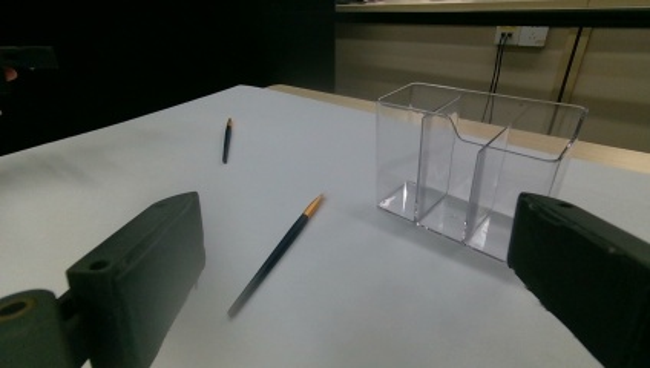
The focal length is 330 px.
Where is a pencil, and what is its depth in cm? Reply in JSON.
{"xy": [292, 233], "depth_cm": 27.3}
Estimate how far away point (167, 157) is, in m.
0.430
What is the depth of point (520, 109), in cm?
23.7
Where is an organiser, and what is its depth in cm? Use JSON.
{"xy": [474, 146], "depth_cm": 21.2}
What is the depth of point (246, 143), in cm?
45.2
